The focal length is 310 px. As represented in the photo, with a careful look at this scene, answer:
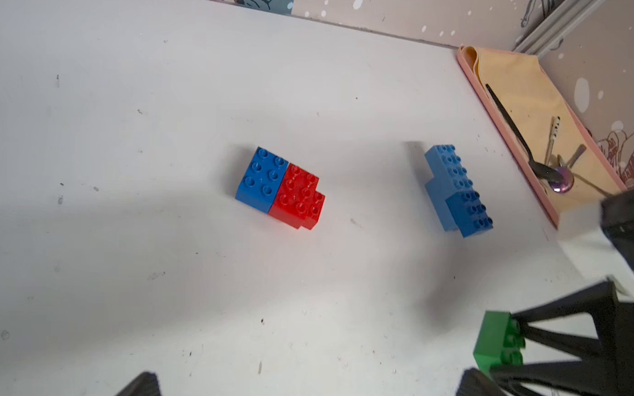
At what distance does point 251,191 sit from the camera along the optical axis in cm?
28.1

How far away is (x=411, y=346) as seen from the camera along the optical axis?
298 millimetres

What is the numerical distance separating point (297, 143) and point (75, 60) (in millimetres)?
232

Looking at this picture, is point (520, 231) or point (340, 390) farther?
point (520, 231)

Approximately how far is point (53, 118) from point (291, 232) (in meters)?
0.230

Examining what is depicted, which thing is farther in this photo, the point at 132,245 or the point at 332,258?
the point at 332,258

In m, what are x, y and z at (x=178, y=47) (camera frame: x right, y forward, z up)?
(-0.160, 0.353, 0.162)

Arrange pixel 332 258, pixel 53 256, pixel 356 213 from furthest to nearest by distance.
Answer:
pixel 356 213
pixel 332 258
pixel 53 256

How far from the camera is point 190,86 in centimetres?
33.5

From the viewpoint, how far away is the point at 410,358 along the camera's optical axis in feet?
0.957

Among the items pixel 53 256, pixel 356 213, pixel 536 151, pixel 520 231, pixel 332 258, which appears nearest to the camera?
pixel 53 256

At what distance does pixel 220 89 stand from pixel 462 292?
0.352 metres

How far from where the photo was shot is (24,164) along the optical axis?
0.236 metres

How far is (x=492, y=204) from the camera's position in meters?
0.450

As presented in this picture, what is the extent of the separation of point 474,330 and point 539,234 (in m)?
0.216

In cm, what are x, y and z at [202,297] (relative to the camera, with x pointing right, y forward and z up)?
(-9.4, 24.4, -7.6)

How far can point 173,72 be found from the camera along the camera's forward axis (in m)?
0.333

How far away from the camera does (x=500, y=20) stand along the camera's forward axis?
678 millimetres

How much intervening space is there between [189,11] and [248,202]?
260 millimetres

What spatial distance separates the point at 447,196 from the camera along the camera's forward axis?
381 millimetres

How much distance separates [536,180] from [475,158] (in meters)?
0.110

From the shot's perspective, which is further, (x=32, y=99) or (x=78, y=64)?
(x=78, y=64)

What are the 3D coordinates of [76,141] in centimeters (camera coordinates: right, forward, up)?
(-20.9, 26.0, 4.6)
